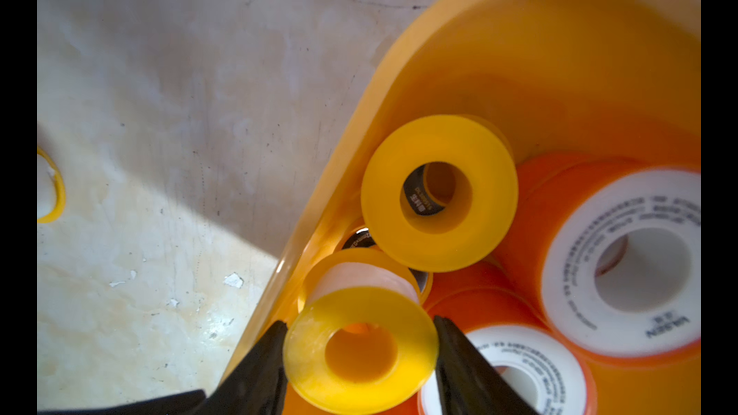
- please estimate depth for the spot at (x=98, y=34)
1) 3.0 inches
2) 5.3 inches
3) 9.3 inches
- 2) 5.3 inches
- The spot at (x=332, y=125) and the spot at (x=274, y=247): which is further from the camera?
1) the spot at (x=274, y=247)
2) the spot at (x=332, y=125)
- 1) the spot at (x=274, y=247)
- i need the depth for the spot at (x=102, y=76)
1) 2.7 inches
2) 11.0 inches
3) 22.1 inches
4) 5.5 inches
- 4) 5.5 inches
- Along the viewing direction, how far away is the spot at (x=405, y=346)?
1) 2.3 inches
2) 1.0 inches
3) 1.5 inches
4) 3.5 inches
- 4) 3.5 inches
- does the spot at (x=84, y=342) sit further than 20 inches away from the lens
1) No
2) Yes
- 1) No
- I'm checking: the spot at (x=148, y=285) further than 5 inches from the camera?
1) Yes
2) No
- 1) Yes
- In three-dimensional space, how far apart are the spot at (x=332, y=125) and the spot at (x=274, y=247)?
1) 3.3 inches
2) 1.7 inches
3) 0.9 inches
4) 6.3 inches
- 1) 3.3 inches
